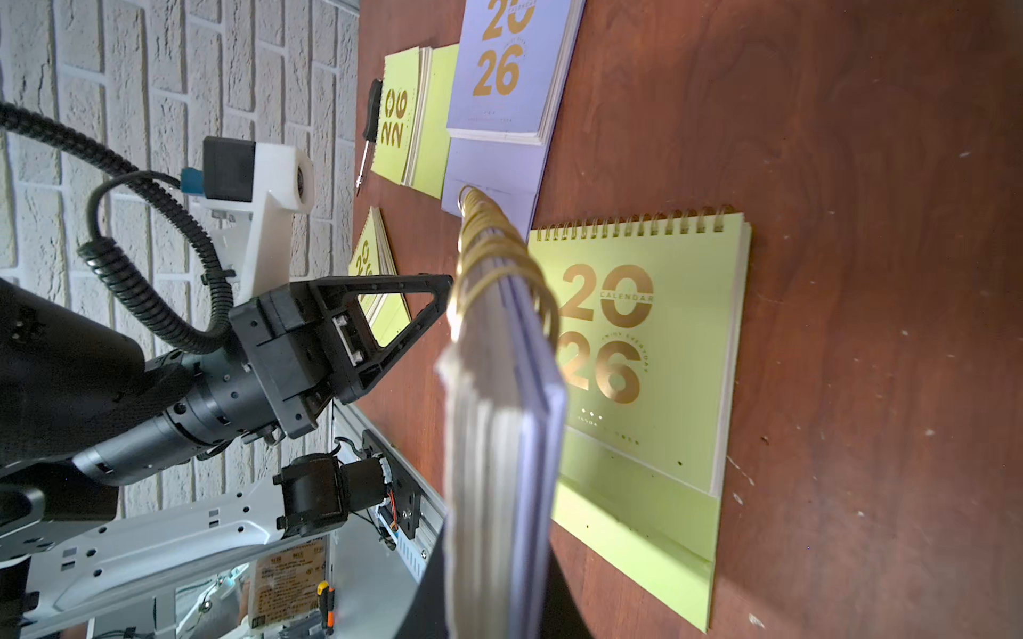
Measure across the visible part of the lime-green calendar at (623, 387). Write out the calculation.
True size: about 21.0 cm
Edge pixels: (606, 559), (641, 221)
Apparent size = sqrt((641 - 606)^2 + (559 - 221)^2) = 340 px
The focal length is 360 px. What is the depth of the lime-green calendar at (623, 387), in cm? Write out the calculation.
Depth = focal length * true size / apparent size = 360 * 21.0 / 340 = 22.2 cm
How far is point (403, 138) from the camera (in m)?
0.463
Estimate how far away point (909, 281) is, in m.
0.139
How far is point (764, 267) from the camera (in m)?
0.175
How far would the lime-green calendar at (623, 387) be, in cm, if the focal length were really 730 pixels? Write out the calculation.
Depth = focal length * true size / apparent size = 730 * 21.0 / 340 = 45.1 cm
